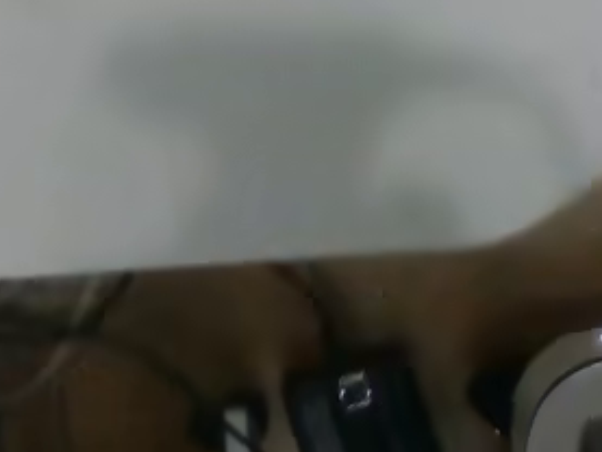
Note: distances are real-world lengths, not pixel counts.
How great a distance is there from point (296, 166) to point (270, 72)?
0.03m

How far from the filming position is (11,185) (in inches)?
18.42

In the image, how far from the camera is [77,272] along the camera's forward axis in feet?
1.55

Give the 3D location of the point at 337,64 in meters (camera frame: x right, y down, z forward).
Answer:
(0.013, -0.056, 0.457)

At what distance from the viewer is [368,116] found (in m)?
0.46

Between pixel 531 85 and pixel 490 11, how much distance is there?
2.9 cm

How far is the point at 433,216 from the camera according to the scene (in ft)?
1.52

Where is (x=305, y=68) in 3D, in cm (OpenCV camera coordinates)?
(0.1, -5.4, 45.8)

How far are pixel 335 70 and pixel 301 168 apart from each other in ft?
0.12

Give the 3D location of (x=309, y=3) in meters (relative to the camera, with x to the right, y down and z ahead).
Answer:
(0.003, -0.076, 0.454)

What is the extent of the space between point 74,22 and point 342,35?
0.302ft

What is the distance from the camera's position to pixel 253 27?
1.497 ft

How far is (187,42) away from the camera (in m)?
0.46

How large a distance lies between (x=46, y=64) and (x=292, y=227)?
0.10 meters

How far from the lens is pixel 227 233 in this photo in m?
0.47

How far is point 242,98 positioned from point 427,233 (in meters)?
0.08

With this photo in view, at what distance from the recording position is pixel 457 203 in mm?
462

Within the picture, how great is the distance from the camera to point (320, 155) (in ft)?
1.51
